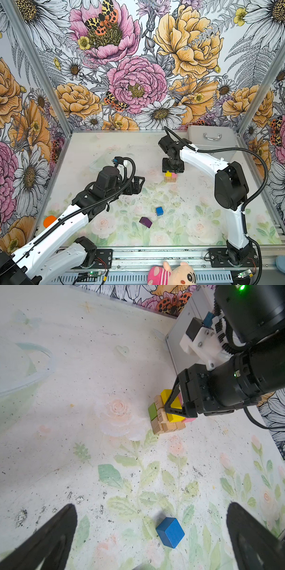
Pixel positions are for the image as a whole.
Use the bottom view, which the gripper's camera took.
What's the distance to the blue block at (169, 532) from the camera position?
around 26.0 cm
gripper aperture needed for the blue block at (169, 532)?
around 3.9 cm
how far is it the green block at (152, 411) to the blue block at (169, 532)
around 21.4 cm
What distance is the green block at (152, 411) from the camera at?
around 35.6 cm
